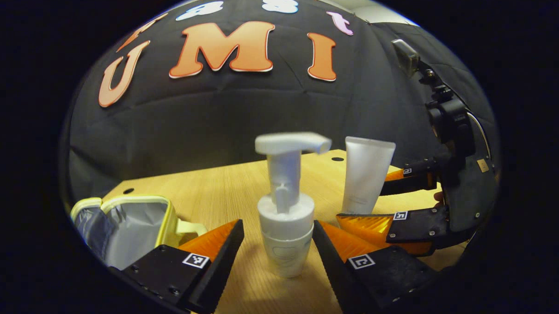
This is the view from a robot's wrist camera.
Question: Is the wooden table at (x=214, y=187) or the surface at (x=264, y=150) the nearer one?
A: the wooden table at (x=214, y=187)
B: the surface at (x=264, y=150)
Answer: B: the surface at (x=264, y=150)

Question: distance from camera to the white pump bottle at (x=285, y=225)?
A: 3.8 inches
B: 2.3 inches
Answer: A: 3.8 inches

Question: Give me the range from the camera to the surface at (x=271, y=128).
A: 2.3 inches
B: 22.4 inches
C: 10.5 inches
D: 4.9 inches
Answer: B: 22.4 inches

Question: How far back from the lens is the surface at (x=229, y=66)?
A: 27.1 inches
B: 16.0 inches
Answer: B: 16.0 inches

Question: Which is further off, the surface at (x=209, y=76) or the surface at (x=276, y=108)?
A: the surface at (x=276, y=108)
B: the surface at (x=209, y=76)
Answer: A: the surface at (x=276, y=108)

